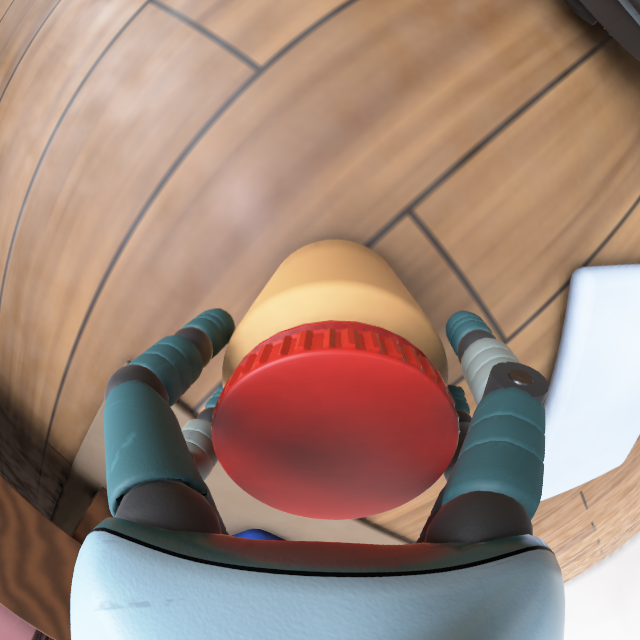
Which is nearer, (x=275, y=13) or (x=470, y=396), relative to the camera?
(x=275, y=13)

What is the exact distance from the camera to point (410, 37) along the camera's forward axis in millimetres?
129

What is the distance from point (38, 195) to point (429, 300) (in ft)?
1.11

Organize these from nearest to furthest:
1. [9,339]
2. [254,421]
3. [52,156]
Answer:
1. [254,421]
2. [52,156]
3. [9,339]

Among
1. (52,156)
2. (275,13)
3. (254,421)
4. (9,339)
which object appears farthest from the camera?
(9,339)

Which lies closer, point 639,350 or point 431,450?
point 431,450

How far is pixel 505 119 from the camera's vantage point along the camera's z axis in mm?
146

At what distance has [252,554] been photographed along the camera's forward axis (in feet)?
0.10

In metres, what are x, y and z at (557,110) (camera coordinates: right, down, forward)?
(0.172, -0.152, 0.136)

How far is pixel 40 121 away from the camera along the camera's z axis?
0.474ft

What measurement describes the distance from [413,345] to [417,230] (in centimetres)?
12.1

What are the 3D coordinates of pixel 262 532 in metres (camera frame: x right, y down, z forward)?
(-0.071, 0.261, 0.308)

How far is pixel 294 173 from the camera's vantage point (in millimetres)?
171

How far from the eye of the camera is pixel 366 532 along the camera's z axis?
0.31 meters

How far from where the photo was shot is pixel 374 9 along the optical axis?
0.12m

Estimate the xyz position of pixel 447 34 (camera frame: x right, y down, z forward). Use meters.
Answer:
(0.083, -0.187, 0.125)

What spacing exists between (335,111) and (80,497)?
63.0 cm

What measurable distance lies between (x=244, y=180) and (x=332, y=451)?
16.3 cm

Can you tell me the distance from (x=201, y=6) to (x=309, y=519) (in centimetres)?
48.1

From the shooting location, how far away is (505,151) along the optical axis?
155mm

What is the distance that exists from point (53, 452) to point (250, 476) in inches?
18.87

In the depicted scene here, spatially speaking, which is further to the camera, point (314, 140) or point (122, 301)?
point (122, 301)

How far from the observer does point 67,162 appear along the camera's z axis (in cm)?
16.3
